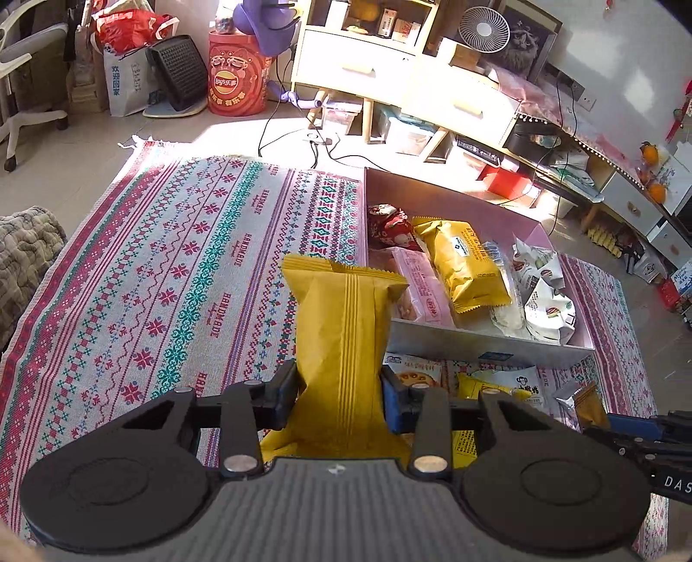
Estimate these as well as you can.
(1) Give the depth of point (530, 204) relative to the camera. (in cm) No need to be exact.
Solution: 112 cm.
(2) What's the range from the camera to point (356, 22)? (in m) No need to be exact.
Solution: 0.79 m.
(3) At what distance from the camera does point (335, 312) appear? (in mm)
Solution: 143 mm.
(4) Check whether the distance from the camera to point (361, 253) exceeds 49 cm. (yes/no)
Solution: No.
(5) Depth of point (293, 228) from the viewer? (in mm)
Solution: 311 mm.
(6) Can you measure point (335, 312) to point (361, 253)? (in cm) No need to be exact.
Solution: 12 cm.
